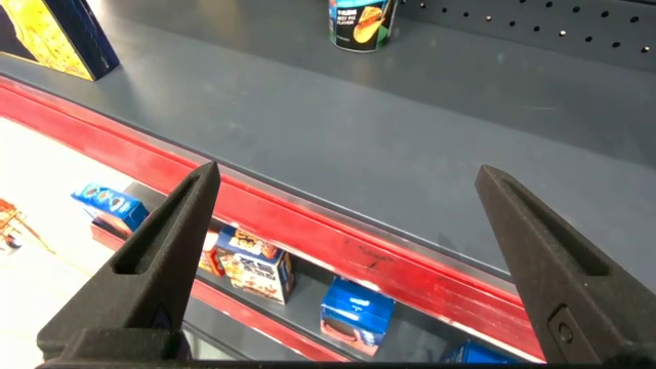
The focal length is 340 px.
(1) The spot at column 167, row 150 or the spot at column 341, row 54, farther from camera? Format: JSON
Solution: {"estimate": "spot at column 341, row 54"}
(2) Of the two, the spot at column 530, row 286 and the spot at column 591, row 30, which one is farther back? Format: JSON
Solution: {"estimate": "spot at column 591, row 30"}
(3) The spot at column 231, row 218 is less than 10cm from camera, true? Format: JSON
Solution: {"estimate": false}
